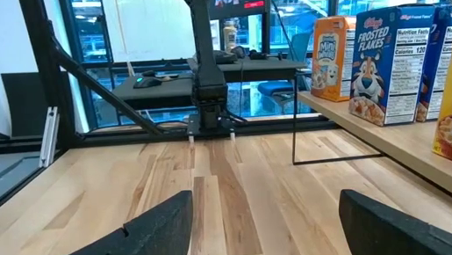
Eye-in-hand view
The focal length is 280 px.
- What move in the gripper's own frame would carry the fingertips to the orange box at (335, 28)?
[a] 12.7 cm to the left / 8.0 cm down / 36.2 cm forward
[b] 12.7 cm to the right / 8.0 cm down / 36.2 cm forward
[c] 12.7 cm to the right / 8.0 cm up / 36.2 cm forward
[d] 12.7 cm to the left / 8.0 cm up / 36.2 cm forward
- [c]
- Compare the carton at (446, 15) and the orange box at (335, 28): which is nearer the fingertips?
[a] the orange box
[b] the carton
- [b]
